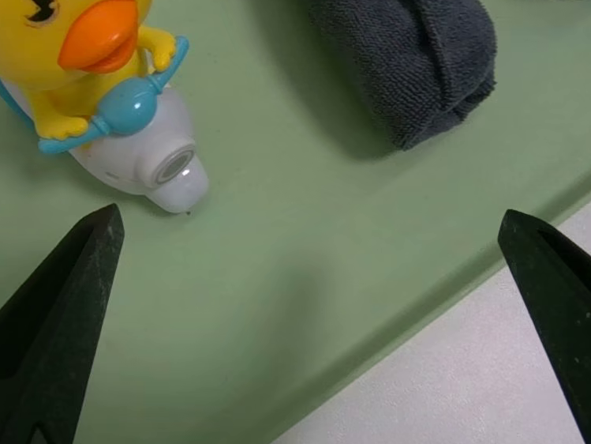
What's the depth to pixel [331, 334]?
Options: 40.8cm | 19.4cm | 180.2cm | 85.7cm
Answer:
19.4cm
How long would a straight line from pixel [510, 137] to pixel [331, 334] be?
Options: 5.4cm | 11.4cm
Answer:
11.4cm
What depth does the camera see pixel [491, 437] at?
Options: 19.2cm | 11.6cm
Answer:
19.2cm
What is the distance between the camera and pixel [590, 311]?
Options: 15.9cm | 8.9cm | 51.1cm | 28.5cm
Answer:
8.9cm
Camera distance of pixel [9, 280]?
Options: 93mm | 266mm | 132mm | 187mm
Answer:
187mm
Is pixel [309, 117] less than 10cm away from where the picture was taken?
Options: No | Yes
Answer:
No
